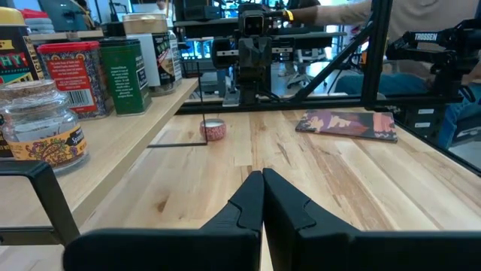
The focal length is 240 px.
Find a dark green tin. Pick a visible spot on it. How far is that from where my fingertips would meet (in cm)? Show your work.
Where the fingertips would meet: at (265, 180), depth ~ 11.0 cm
Dark green tin: at (122, 60), depth ~ 25.4 cm
Forward = object depth - fingertip depth = 25.4 - 11.0 = 14.4 cm
Right of the fingertips ~ -13.6 cm
Down from the fingertips ~ -10.0 cm
Straight-line distance = sqrt(forward**2 + right**2 + down**2) = sqrt(14.4**2 + (-13.6)**2 + (-10.0)**2) = 22.2 cm
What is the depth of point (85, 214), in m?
0.141
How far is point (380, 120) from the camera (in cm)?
60.2
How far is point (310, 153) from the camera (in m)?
0.490
